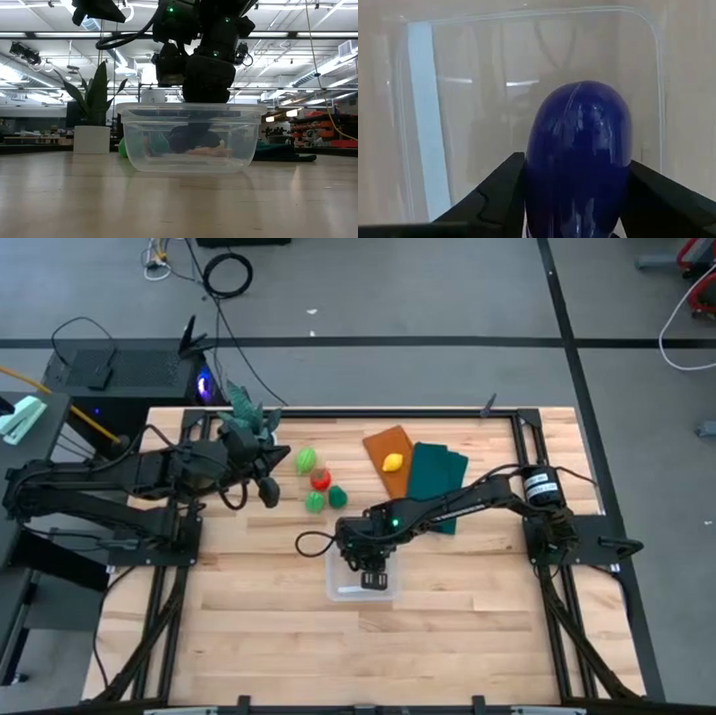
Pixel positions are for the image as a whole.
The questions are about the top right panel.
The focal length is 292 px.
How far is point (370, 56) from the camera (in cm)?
13.7
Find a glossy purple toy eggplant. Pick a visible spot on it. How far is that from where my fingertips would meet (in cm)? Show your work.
Where the fingertips would meet: pixel (566, 168), depth ≈ 10.9 cm
Glossy purple toy eggplant: pixel (579, 155), depth ≈ 8.2 cm
Ahead = object depth - fingertip depth = 8.2 - 10.9 = -2.7 cm
Right of the fingertips ≈ 0.1 cm
Down from the fingertips ≈ -0.8 cm
Distance = √(ahead² + right² + down²) = √((-2.7)² + 0.1² + (-0.8)²) = 2.8 cm
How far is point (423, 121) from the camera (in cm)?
13.7
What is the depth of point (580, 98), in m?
0.084
